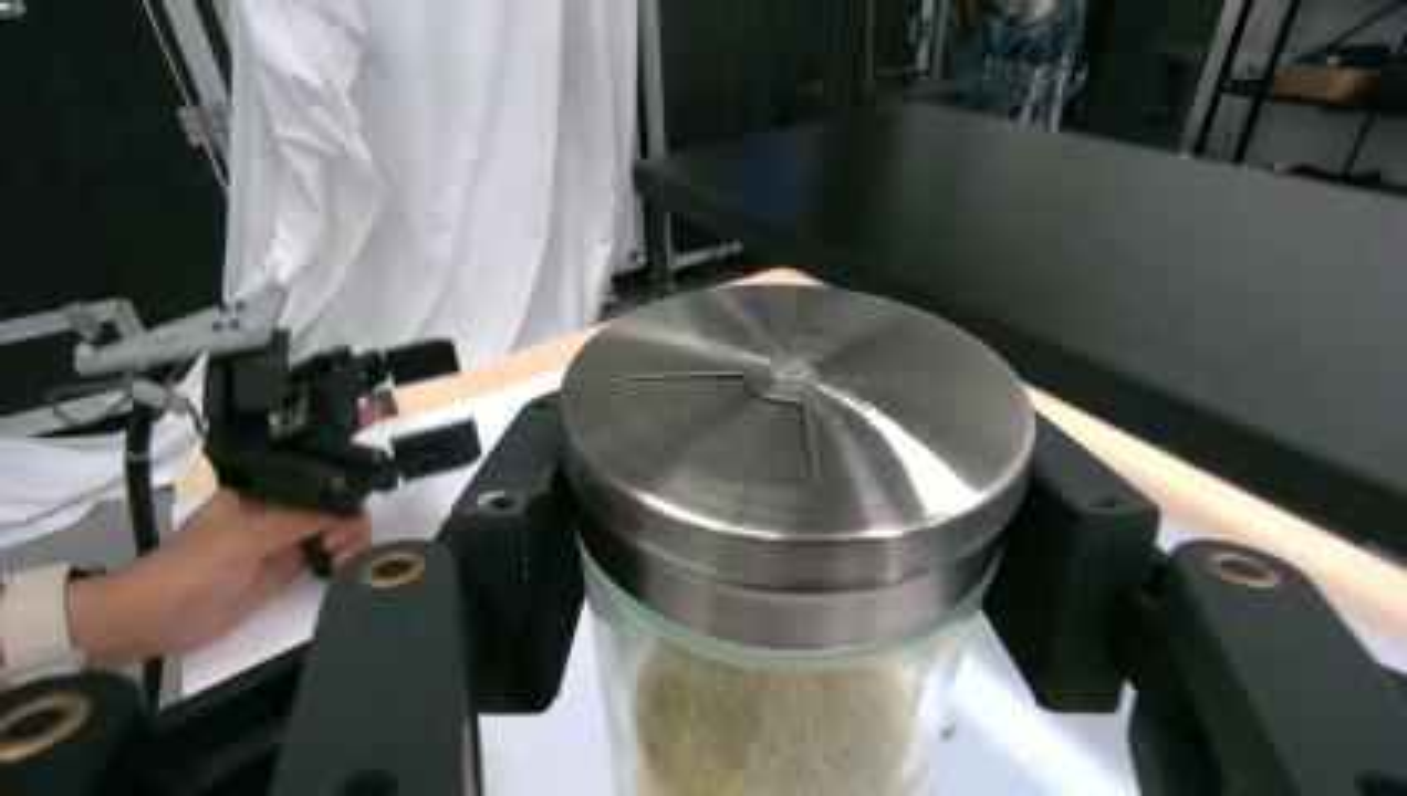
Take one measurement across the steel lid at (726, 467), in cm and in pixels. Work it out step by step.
True span: about 4.6 cm
Endpoints: (565, 467), (1023, 467)
Apparent span = 1023 - 565 = 458 px
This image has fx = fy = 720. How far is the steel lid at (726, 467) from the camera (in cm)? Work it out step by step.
Distance = focal length * true span / apparent span = 720 * 4.6 / 458 = 7.2 cm
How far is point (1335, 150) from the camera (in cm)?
248.7
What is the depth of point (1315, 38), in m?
2.449
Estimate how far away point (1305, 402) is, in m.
0.159
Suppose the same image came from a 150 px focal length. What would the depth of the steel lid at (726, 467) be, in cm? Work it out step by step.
Distance = focal length * true span / apparent span = 150 * 4.6 / 458 = 1.5 cm
